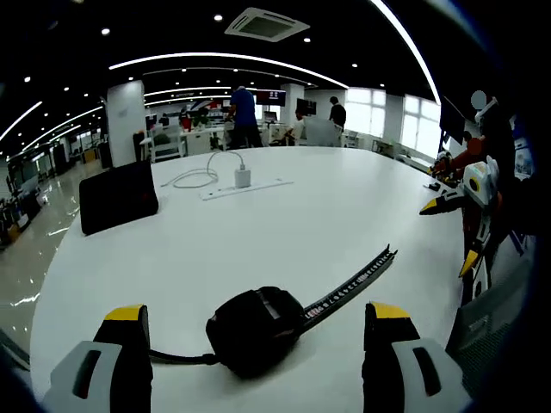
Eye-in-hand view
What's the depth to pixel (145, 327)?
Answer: Around 78 millimeters.
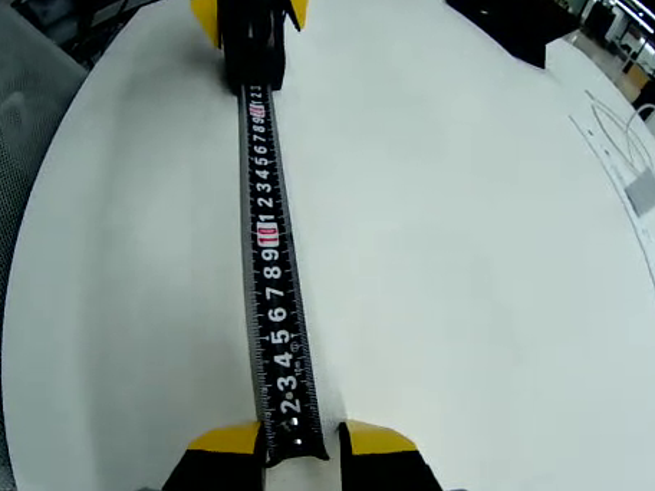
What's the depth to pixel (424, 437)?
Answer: Around 121 millimeters.
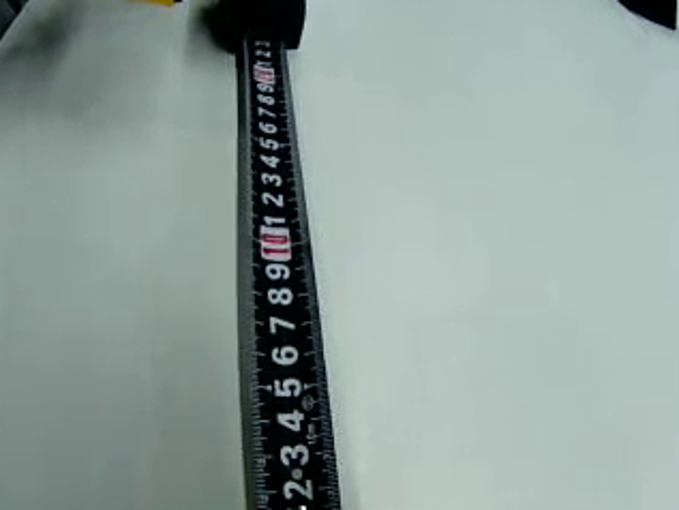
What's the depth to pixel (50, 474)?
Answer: Around 116 millimeters.
